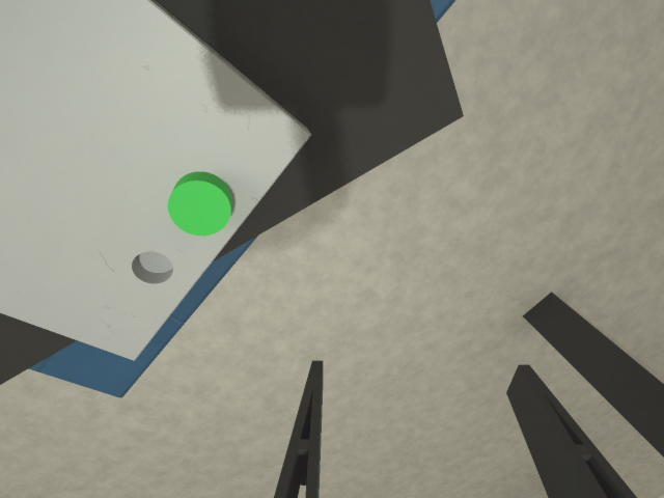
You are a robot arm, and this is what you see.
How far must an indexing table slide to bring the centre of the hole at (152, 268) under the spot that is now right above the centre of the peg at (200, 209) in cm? 3.3
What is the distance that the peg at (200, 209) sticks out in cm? 0.9
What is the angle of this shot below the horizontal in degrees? 58
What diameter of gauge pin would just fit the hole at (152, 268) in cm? 1.4
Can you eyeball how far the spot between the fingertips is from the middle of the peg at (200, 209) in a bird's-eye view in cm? 8.6
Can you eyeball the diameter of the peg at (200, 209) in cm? 1.9
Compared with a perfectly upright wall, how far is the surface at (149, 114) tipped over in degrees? 90
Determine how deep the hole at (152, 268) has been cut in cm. 0.7
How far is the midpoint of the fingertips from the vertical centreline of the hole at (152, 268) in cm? 9.3
